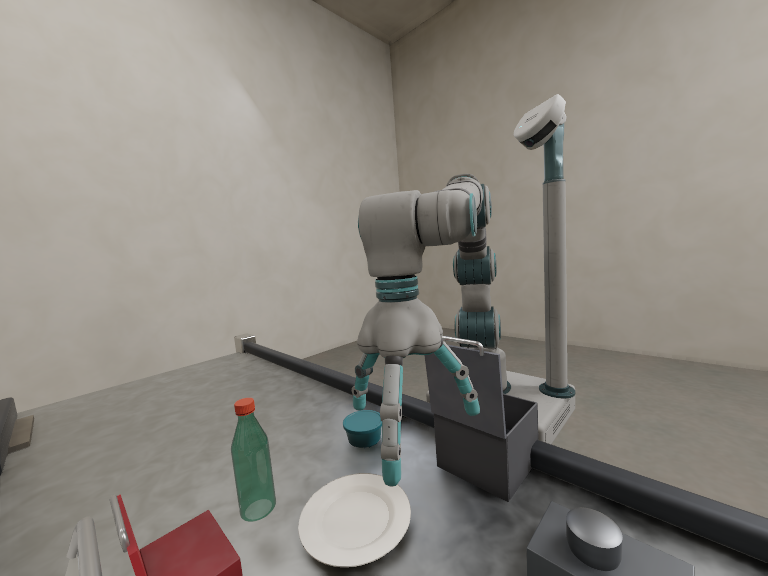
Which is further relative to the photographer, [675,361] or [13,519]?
[675,361]

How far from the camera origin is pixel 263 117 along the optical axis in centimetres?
372.1

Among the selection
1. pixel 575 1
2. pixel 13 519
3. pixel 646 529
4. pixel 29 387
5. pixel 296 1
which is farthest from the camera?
pixel 296 1

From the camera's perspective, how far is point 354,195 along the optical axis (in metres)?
4.736

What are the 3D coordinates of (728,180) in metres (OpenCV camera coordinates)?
(3.060, -0.955, 2.837)

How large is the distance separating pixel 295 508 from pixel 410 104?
219.48 inches

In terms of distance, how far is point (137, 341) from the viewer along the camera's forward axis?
293.5 cm

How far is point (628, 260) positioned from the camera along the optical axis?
340.9 cm

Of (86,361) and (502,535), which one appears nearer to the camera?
(502,535)

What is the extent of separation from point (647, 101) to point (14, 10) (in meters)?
5.374

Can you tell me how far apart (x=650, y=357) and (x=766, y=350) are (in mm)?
806

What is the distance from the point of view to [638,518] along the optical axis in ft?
1.760

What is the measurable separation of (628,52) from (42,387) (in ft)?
19.809

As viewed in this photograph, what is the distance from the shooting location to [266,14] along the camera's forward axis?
3713 mm

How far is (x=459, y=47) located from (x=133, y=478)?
17.884 ft

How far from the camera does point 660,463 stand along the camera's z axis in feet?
5.985

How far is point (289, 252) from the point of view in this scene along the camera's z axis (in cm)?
400.6

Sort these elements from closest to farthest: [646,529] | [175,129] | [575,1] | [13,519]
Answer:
[646,529] < [13,519] < [175,129] < [575,1]

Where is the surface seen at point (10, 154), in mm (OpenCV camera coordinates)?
(-2765, -988, 2364)

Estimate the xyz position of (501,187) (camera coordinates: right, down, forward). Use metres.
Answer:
(1.559, -1.333, 4.237)

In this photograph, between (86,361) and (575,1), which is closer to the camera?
(86,361)

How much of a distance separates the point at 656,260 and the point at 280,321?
416.9cm

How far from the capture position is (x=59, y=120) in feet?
8.332
